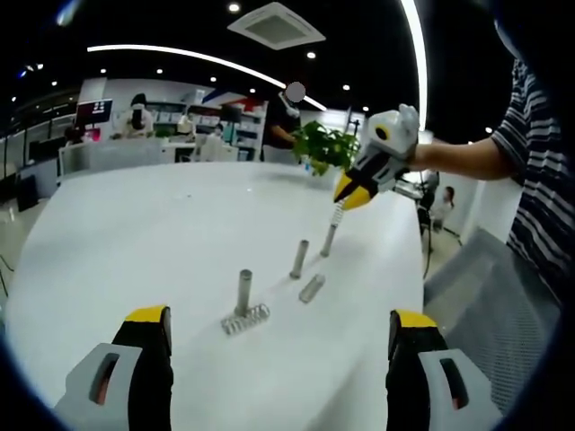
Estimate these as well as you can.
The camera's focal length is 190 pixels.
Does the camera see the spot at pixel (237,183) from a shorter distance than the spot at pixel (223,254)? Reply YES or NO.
NO

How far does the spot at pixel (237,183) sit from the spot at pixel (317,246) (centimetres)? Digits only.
45.6

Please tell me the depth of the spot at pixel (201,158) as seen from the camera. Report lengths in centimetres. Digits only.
251.8

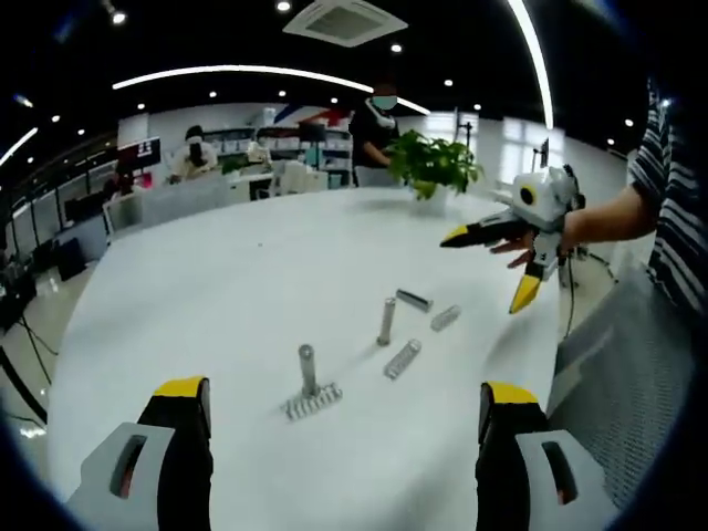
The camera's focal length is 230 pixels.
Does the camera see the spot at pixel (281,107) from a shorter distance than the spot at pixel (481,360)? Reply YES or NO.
NO

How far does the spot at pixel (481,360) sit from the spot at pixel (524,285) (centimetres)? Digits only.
9.7

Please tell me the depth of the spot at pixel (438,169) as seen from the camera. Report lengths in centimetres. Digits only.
75.4

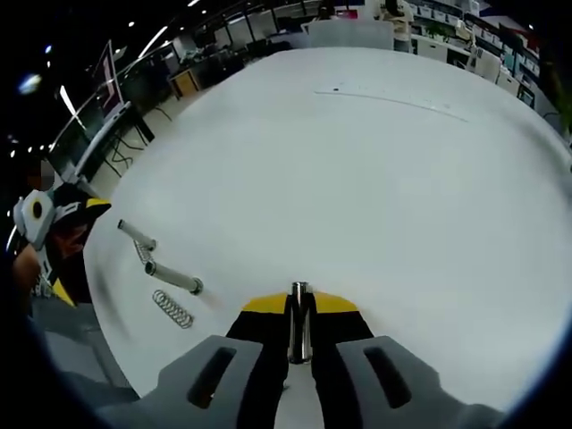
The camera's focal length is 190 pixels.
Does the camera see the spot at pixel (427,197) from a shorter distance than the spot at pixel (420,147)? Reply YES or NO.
YES

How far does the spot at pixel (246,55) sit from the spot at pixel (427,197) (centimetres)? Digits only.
522.7

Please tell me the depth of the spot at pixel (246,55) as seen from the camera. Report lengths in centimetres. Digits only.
341.1

